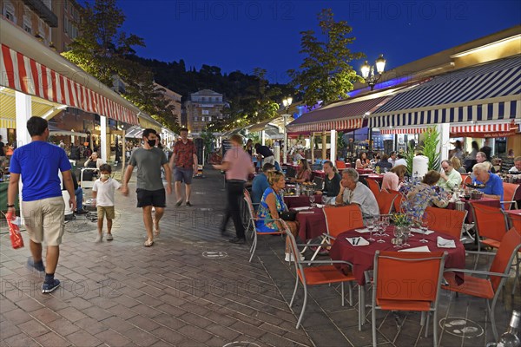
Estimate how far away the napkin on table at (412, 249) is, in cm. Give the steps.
Opposite edges: (397, 251), (430, 251)
Actual size ≈ 29.2 cm
Size in pixels = 430 − 397 = 33 px
Focal length ≈ 400 px
Distance = focal length × actual size ÷ size in pixels = 400 × 29.2 ÷ 33 = 353.9 cm
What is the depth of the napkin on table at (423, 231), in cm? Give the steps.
Opposite edges: (410, 228), (433, 232)
Actual size ≈ 24.8 cm
Size in pixels = √((433 − 410)² + (232 − 228)²) = 23 px
Distance = focal length × actual size ÷ size in pixels = 400 × 24.8 ÷ 23 = 431.3 cm
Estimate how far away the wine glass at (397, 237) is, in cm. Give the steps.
Opposite edges: (397, 226), (396, 246)
Actual size ≈ 18.7 cm
Size in pixels = √((397 − 396)² + (246 − 226)²) = 20 px
Distance = focal length × actual size ÷ size in pixels = 400 × 18.7 ÷ 20 = 374.0 cm
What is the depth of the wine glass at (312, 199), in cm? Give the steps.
Opposite edges: (311, 191), (312, 206)
Actual size ≈ 22.9 cm
Size in pixels = √((312 − 311)² + (206 − 191)²) = 15 px
Distance = focal length × actual size ÷ size in pixels = 400 × 22.9 ÷ 15 = 610.7 cm
